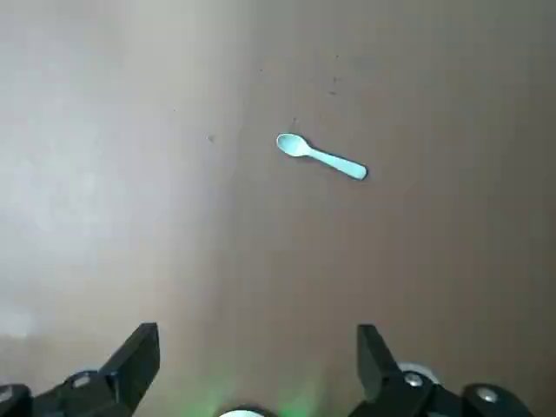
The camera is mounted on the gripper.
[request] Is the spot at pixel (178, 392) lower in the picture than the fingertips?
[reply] yes
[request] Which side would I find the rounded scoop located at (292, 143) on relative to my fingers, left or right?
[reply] right
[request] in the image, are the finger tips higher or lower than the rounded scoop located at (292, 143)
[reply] lower
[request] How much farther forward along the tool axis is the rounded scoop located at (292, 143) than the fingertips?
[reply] around 16.3 in
